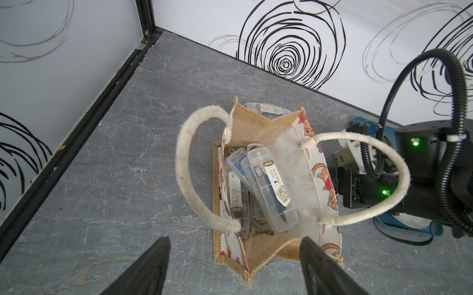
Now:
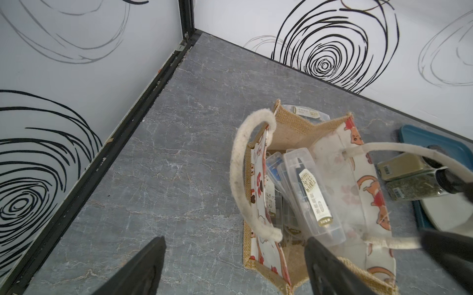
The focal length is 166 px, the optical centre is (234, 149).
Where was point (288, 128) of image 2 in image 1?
[248, 125]
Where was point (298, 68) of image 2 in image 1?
[262, 67]
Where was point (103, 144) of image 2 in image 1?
[52, 153]
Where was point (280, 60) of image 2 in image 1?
[245, 60]
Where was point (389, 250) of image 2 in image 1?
[337, 227]
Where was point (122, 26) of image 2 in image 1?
[66, 22]
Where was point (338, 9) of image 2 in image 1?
[292, 12]
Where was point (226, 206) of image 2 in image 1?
hidden
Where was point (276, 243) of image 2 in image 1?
[235, 234]
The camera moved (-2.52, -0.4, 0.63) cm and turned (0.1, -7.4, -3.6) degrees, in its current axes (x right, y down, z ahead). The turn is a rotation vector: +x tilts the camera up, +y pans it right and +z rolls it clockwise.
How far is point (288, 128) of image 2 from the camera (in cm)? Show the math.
Match in image 1: (248, 125)
Lens distortion: small
Corrected for the turn = (248, 125) rotated by (-0.1, 7.4, 3.6) degrees = (271, 126)
Disparity in x = 271 - 288 = -17 px
Pixels from centre = 271 - 234 = 37 px
Depth = (focal length * move right - pixels from centre * move ahead) / disparity = (166 * (-2.52) - 37 * 0.63) / (-17) = (-418.32 - 23.31) / (-17) = -441.63 / (-17) = 26.0 cm
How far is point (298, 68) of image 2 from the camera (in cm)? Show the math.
Match in image 1: (262, 67)
Lens distortion: small, but non-square pixels can throw off triangulation
Depth: about 53.3 cm
